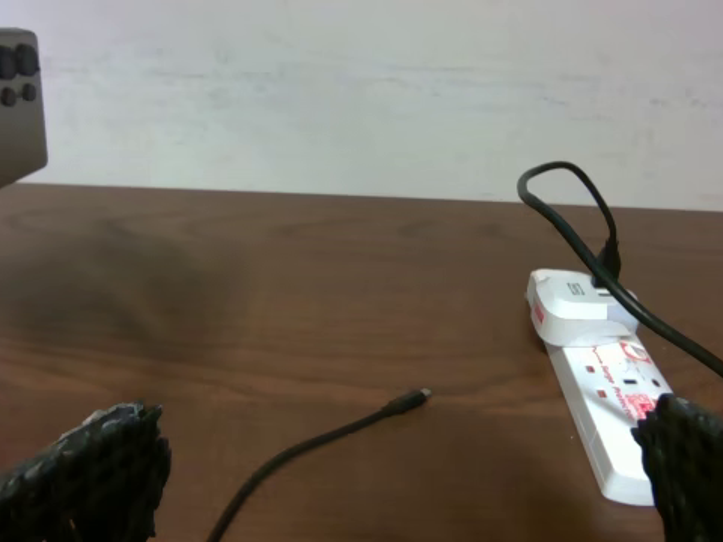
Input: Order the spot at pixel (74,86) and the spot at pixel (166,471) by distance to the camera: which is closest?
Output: spot at pixel (166,471)
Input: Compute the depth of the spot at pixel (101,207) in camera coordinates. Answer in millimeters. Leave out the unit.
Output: 586
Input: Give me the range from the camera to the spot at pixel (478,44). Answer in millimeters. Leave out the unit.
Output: 511
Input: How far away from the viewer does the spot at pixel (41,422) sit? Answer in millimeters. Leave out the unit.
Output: 313
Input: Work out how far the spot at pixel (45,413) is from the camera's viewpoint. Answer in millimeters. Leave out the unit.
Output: 319
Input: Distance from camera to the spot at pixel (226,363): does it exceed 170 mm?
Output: yes
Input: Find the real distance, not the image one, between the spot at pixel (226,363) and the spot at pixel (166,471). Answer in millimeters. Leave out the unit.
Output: 258
